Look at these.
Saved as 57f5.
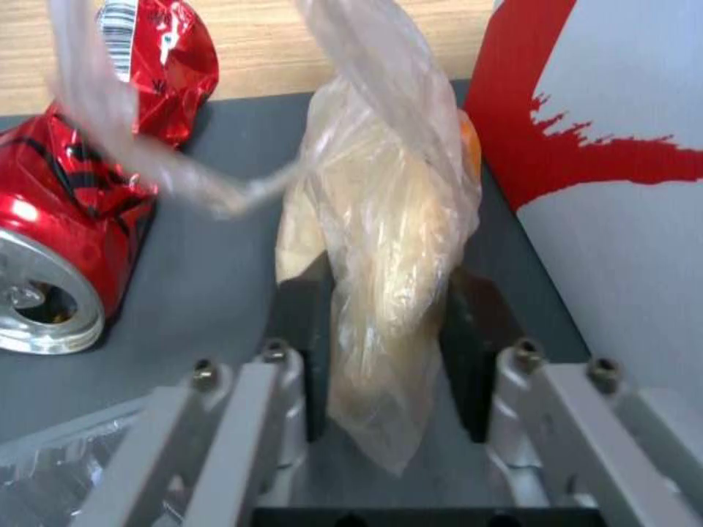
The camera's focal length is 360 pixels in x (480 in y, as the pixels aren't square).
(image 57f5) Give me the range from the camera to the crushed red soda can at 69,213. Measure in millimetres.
118 mm
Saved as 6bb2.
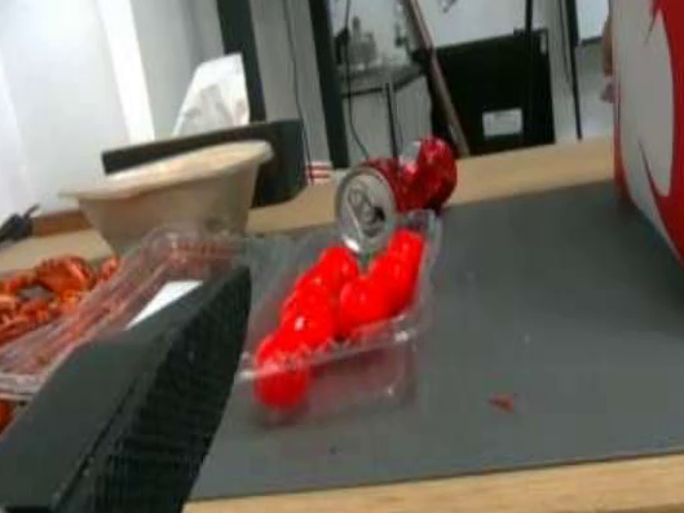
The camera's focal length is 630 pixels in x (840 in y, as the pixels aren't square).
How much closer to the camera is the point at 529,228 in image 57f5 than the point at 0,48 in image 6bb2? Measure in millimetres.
797 mm
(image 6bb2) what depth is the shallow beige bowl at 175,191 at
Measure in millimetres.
560 mm
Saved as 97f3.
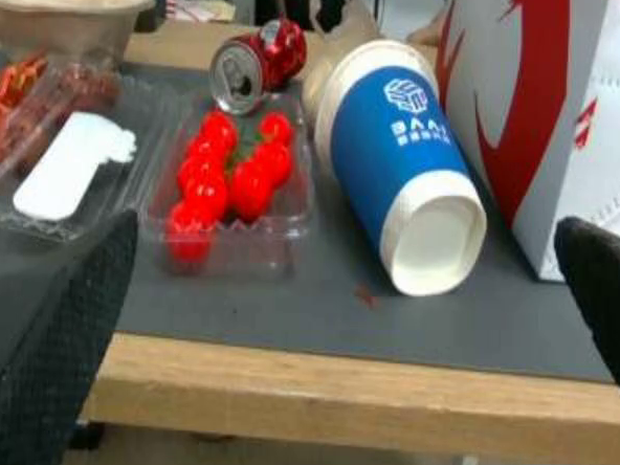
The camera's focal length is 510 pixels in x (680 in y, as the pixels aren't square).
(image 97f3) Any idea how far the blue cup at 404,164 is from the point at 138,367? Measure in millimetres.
158 mm
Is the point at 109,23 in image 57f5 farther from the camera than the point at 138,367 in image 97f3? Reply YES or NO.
NO
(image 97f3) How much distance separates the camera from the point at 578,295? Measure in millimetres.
113 mm
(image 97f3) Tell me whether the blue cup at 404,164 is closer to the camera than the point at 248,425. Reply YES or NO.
NO
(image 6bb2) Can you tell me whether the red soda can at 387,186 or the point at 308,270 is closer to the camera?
the point at 308,270
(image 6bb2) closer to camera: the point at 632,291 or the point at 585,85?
the point at 632,291
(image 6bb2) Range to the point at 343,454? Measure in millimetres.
267 mm
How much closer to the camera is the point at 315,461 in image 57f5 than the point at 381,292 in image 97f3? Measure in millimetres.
168 mm
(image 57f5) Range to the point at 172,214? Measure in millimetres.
174 mm
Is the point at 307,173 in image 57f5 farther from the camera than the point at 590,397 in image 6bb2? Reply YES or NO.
NO
